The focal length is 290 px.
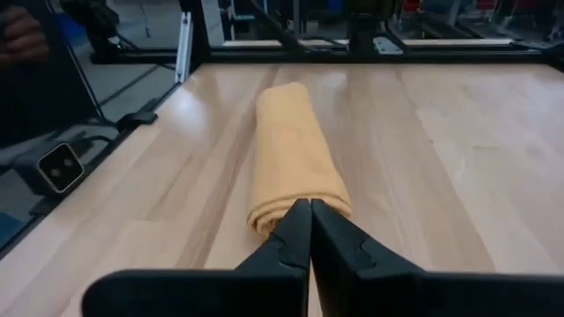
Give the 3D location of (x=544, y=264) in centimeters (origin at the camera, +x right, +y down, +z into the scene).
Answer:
(20.9, 8.4, 22.7)

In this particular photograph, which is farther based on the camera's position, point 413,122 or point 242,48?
point 242,48

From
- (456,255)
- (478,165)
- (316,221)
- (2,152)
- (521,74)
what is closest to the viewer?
(316,221)

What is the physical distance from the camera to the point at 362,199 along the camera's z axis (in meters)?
0.292

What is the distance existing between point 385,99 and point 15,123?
2405 millimetres

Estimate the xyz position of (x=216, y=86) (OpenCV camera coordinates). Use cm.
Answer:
(-12.5, -13.7, 53.3)

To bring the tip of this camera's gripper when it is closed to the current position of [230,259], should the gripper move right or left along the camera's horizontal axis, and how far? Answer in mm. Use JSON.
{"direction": "left", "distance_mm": 56}

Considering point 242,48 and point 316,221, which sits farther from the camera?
point 242,48

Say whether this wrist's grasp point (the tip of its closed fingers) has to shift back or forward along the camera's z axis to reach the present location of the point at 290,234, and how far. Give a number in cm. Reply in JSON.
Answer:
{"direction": "back", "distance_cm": 3.6}

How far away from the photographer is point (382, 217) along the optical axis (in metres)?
0.272

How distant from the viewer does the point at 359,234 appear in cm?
7.4

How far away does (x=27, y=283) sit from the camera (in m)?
0.232

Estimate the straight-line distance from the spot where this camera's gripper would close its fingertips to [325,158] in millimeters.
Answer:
171

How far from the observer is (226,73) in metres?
0.583

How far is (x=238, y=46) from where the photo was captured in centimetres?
65.2

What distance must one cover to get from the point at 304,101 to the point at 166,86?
347 mm

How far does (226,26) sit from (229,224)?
7.993 feet

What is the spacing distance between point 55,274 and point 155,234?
8.2 cm

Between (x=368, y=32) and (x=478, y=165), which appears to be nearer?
(x=478, y=165)

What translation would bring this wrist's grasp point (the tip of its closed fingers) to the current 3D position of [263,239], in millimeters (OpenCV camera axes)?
(-28, 53, 149)

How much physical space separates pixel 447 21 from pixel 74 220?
3.272 metres

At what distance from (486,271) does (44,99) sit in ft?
8.385

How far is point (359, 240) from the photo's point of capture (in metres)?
0.071

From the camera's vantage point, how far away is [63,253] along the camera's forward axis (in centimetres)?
25.4

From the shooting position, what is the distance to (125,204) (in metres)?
0.298

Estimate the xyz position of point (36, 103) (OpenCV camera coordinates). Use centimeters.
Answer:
(-168.1, -38.6, 192.5)

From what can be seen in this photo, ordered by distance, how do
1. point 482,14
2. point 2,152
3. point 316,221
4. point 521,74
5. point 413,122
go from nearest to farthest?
point 316,221 < point 413,122 < point 521,74 < point 2,152 < point 482,14
